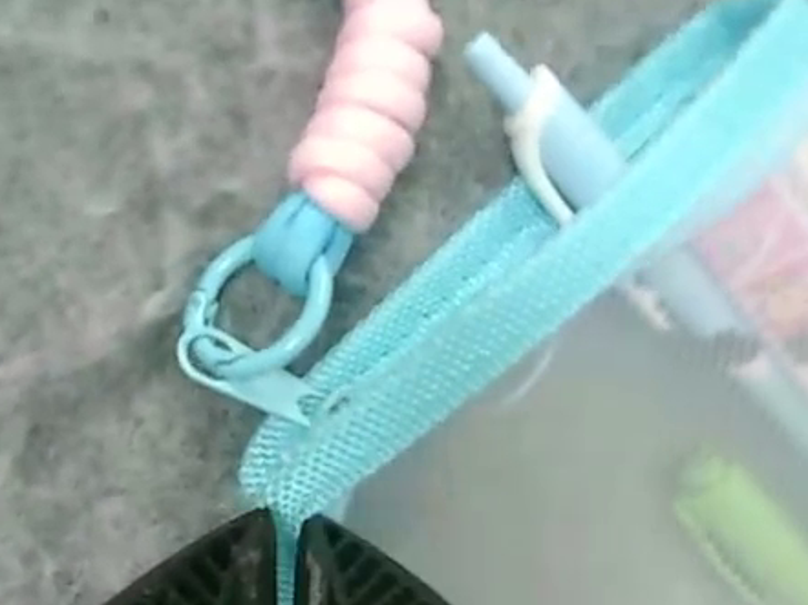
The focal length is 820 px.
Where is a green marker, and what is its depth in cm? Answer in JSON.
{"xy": [755, 538], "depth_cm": 15.6}
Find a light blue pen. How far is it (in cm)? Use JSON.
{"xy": [563, 134], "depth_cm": 12.2}
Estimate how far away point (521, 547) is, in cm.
14.2
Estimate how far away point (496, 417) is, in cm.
13.9
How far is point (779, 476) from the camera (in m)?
0.156
